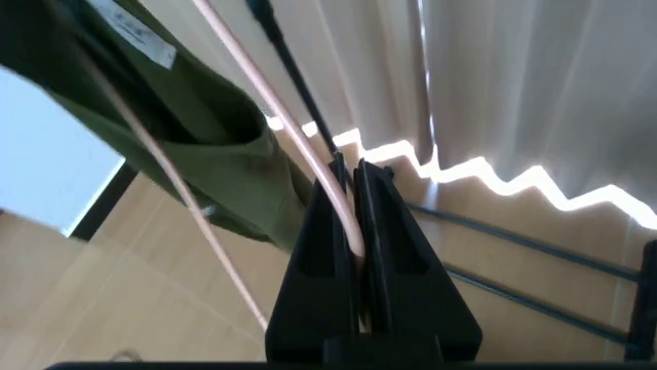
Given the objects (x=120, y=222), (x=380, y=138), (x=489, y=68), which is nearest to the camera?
(x=489, y=68)

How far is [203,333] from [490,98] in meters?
1.10

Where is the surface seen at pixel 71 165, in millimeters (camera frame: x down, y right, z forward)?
(-83, -1061, 1384)

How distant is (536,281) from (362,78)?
2.242ft

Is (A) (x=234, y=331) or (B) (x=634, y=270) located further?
(A) (x=234, y=331)

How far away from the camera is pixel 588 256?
0.83 metres

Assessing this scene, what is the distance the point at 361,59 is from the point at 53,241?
1.64 m

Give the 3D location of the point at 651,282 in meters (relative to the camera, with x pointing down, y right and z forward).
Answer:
(0.222, 0.755, 0.756)

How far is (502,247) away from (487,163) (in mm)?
249

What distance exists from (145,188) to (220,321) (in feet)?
2.38

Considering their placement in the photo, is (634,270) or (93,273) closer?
(634,270)

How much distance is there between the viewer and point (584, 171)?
86.4 centimetres

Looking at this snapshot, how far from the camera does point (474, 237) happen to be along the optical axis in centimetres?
94.1

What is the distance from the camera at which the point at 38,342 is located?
4.369ft

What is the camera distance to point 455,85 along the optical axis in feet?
2.45

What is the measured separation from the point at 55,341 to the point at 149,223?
57.1 centimetres

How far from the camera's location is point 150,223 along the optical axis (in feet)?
4.50

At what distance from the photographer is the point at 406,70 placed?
0.78 m

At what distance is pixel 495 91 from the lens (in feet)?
2.43

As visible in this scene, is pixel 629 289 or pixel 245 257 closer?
pixel 629 289

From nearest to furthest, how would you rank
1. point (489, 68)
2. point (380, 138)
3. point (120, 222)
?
point (489, 68), point (380, 138), point (120, 222)

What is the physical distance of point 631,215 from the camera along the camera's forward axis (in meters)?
0.83

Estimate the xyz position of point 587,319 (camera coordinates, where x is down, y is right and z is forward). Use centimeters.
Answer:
(31.8, 62.9, 78.2)
